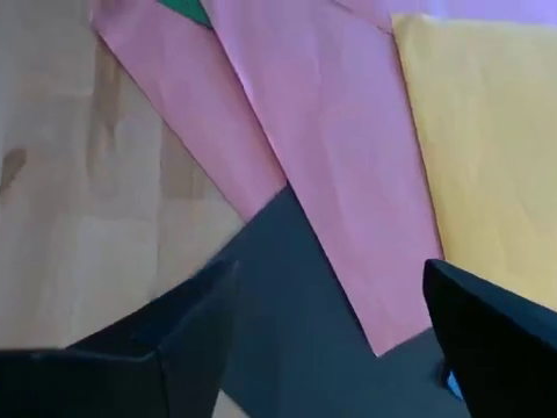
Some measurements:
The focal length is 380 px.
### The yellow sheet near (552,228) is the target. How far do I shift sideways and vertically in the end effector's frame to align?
right by 182 millimetres, down by 57 millimetres

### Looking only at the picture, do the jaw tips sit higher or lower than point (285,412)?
higher

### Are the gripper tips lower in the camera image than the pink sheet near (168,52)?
yes

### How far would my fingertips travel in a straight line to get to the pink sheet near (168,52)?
roughly 218 millimetres

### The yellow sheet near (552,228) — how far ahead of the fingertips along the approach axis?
roughly 168 millimetres

